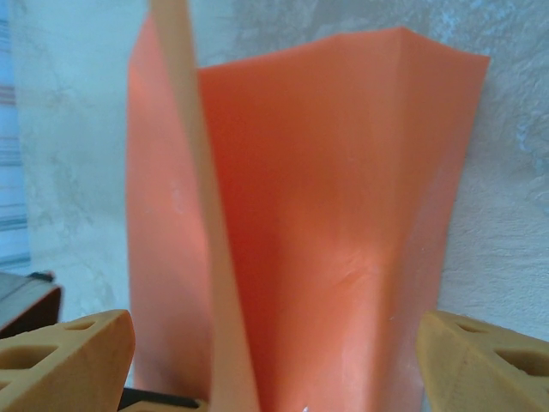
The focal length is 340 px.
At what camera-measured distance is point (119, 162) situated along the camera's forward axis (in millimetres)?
335

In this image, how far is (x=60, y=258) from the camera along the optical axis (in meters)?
0.494

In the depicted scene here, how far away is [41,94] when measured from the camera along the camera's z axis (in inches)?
18.50

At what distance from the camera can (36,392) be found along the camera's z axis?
5.9 cm

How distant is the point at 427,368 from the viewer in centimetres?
8.9

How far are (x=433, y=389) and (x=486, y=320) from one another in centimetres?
7.2

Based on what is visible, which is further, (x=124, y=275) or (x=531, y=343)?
(x=124, y=275)

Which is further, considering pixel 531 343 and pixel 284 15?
pixel 284 15

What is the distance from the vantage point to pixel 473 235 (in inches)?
5.48

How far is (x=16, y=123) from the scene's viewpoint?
57.4 centimetres

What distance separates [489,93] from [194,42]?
192 millimetres

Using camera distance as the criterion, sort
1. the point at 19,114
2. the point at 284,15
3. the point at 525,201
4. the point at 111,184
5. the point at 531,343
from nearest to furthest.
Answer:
the point at 531,343 < the point at 525,201 < the point at 284,15 < the point at 111,184 < the point at 19,114

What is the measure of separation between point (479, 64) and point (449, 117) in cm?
2.1

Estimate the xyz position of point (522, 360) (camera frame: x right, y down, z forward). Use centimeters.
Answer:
(5.4, 3.3, 7.2)

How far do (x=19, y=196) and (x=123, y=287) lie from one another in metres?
0.391

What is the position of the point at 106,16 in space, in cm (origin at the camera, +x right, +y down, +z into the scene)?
(-15.9, -18.0, 32.2)

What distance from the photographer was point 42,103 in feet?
1.547
